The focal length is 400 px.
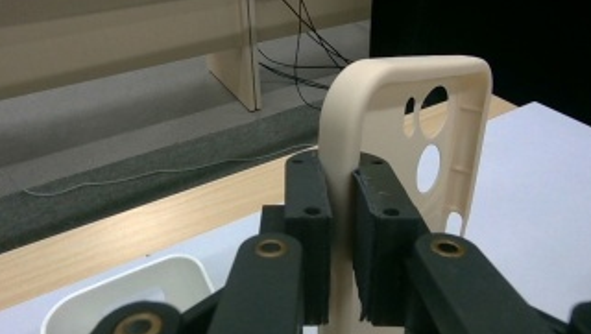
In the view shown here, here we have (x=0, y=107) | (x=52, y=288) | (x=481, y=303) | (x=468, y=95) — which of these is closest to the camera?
(x=481, y=303)

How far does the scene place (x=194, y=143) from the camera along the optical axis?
5.295 feet

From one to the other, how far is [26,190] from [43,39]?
1.754 ft

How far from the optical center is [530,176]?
0.476 m

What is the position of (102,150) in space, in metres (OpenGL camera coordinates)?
(-0.762, 0.066, -1.585)

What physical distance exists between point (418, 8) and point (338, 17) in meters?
0.537

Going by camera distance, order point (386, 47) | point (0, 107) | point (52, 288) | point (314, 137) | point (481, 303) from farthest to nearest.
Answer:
1. point (0, 107)
2. point (314, 137)
3. point (386, 47)
4. point (52, 288)
5. point (481, 303)

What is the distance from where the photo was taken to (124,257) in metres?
0.413

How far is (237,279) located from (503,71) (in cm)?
132.2

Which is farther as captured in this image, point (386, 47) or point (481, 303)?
point (386, 47)

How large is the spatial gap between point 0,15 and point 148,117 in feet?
2.285

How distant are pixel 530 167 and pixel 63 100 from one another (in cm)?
200.4

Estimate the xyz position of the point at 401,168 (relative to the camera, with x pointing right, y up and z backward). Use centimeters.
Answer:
(4.5, -0.1, -17.1)

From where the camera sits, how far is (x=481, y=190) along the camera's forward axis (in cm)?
45.6

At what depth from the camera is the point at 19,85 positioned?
49.81 inches

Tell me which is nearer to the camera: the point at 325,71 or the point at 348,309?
the point at 348,309

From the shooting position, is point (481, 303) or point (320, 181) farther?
point (320, 181)

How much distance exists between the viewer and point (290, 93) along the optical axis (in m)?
1.908

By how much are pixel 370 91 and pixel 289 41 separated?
221.0 cm

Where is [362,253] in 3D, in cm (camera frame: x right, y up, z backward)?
(1.5, -1.9, -8.8)

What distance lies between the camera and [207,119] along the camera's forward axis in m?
1.751

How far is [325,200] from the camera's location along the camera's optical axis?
0.086 m

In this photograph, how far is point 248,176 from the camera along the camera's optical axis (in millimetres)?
511
